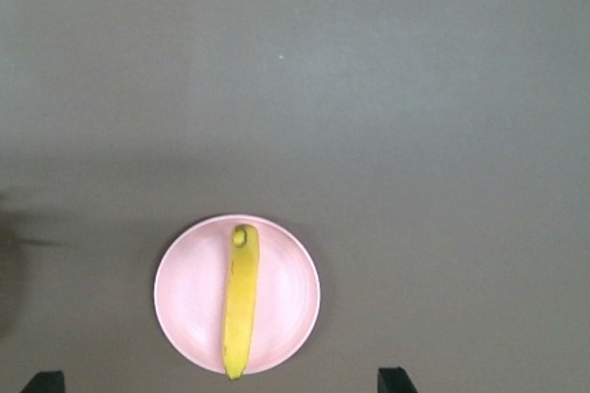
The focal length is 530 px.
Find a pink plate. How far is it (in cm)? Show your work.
Position in the image: (191, 273)
Opposite edges: (155, 294), (318, 294)
Size in pixels = 318 - 155 = 163 px
Real size ≈ 19.5 cm
Depth = focal length · real size / size in pixels = 530 · 19.5 / 163 = 63.4 cm
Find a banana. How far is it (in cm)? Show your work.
Position in the image: (246, 239)
Opposite edges: (233, 378), (247, 225)
Size in pixels = √((247 - 233)² + (378 - 225)²) = 154 px
Real size ≈ 18.8 cm
Depth = focal length · real size / size in pixels = 530 · 18.8 / 154 = 64.7 cm
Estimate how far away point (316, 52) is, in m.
0.612
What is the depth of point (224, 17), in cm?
60.7
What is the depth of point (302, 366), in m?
0.665
